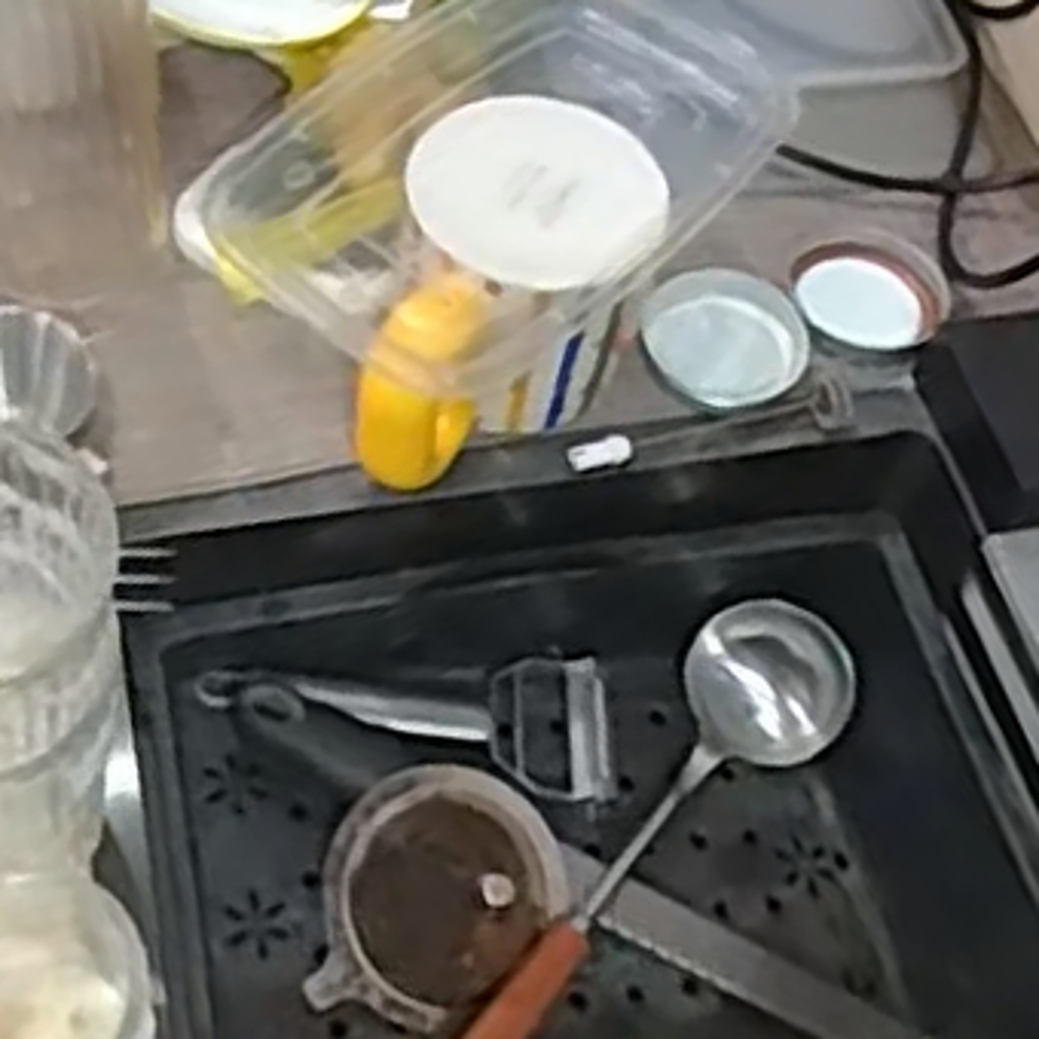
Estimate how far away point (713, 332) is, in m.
0.731
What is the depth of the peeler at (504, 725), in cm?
72.2
